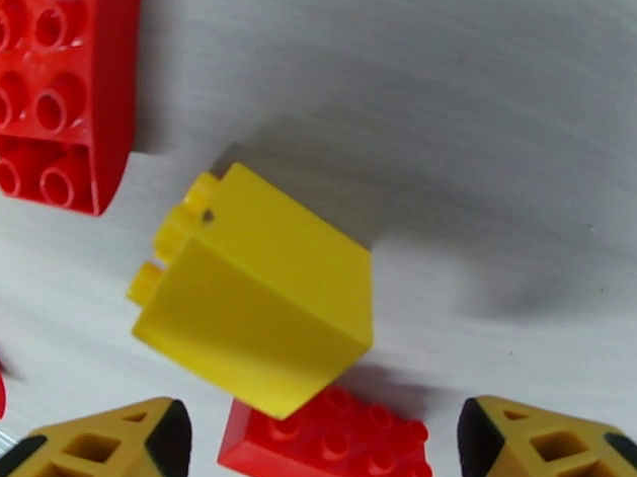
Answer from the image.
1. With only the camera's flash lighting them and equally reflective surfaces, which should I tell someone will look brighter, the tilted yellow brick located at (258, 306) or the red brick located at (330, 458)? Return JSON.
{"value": "the tilted yellow brick"}
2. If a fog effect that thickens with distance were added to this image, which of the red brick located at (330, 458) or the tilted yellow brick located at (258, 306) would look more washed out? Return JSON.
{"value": "the red brick"}
